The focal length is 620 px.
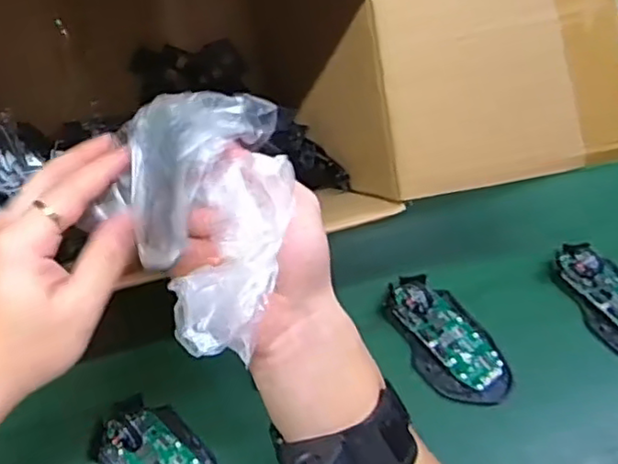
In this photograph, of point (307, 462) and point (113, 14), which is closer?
point (307, 462)

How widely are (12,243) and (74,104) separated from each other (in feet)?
1.03

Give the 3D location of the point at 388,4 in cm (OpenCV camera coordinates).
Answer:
(5.3, -16.0, 44.2)

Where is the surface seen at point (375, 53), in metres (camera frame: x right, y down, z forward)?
(0.044, -0.128, 0.453)

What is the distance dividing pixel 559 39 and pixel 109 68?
0.37 metres

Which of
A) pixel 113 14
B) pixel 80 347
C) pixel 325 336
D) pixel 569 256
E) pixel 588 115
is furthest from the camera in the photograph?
pixel 569 256

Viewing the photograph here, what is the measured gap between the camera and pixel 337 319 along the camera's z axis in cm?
36.6

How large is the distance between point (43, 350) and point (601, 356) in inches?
19.40

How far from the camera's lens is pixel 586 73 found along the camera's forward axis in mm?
487

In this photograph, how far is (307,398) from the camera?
35.9cm

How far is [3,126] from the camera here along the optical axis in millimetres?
452

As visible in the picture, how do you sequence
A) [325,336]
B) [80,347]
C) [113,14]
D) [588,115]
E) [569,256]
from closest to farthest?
[80,347] → [325,336] → [588,115] → [113,14] → [569,256]

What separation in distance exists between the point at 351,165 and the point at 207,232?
0.723ft

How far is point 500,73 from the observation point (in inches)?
18.80

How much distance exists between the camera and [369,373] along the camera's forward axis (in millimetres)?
371

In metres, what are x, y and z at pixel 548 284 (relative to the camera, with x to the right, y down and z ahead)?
(0.209, 0.042, 0.652)

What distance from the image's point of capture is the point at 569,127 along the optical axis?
495mm

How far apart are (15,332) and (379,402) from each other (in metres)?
0.20

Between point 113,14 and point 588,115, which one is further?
point 113,14

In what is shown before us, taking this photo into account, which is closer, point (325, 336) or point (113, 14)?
point (325, 336)

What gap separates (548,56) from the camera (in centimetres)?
47.7

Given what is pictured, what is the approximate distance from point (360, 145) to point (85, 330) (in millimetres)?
276

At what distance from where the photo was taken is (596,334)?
62.7cm
